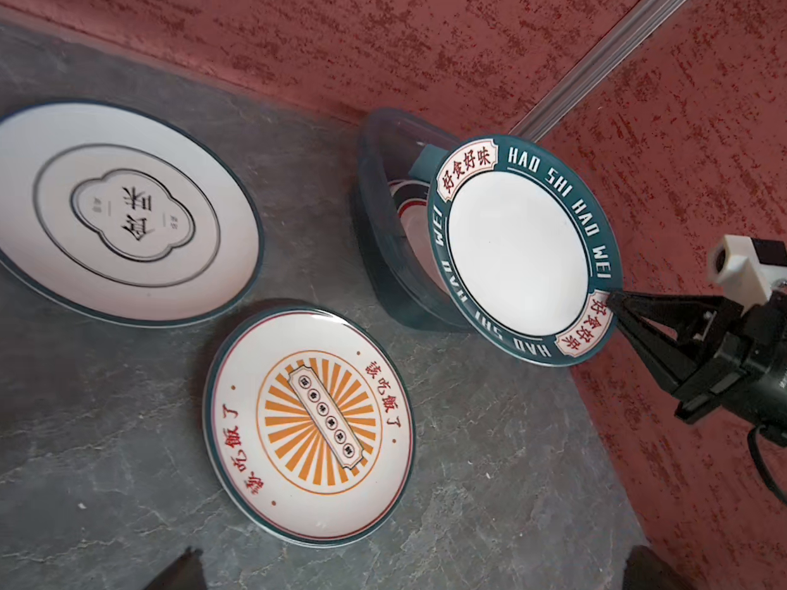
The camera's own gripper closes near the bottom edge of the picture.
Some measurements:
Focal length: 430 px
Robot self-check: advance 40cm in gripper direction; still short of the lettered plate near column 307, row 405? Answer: No
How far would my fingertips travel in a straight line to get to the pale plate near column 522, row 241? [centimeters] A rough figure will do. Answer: 29cm
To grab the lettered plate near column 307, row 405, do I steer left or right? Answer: Left
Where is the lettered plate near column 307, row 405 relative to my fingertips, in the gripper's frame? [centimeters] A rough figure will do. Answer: Left 8cm, down 12cm and forward 23cm
